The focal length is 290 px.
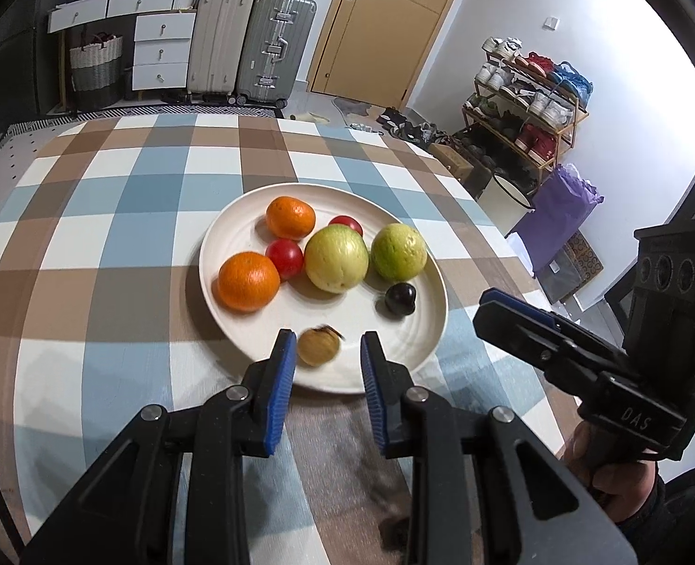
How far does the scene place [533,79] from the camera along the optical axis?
3.366 ft

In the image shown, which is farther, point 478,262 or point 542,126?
point 542,126

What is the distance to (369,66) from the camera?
185.4 centimetres

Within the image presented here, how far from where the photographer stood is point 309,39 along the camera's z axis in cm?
152.6

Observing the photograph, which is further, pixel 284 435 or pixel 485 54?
pixel 485 54

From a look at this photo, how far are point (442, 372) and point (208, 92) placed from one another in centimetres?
179.7

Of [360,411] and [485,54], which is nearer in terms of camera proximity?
[360,411]

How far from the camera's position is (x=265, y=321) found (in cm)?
19.1

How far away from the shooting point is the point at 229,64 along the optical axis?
3.818 ft

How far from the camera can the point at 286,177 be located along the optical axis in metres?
0.311

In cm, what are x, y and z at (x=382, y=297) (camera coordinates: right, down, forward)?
(2.9, 1.3, 24.3)

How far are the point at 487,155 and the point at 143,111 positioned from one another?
1995 mm

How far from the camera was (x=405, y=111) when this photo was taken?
89.33 inches

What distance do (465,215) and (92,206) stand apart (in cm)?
48.1

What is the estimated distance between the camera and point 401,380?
3.60 inches

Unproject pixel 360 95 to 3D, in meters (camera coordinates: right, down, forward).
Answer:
(0.134, -1.573, 2.076)

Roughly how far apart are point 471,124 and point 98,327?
2.034 metres
